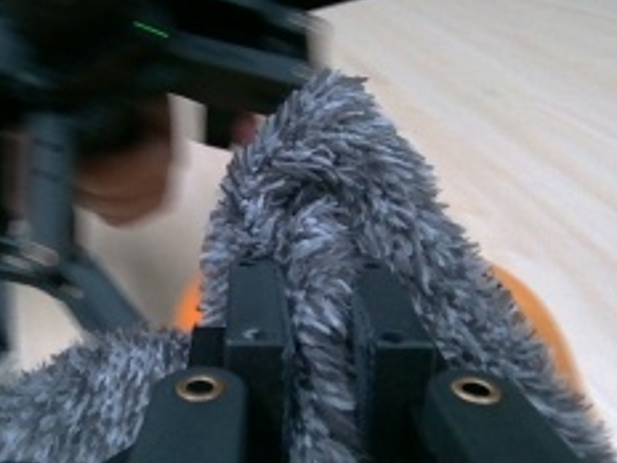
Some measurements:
**Can you see whether the cloth seen at column 323, row 283 or pixel column 134, row 251 is farther from the camera?**
Pixel column 134, row 251

**please estimate depth for pixel column 519, row 121**
About 0.40 m

**Which is the more faraway one, pixel column 171, row 400 or pixel column 605, row 331?**
Pixel column 605, row 331

**What's the camera depth reading for pixel column 81, row 443?**
About 0.08 m

**Tell me the distance from the camera to pixel column 583, row 158.**
About 0.36 m

**Depth of pixel column 214, row 389 from the viewer?**
About 0.07 m

**How much is the distance from pixel column 214, row 389 to the cloth seen at column 323, row 283?**
About 0.03 m

**Estimate how far pixel column 519, row 121 lies from pixel column 605, row 331 in the physical scene.**
About 0.18 m

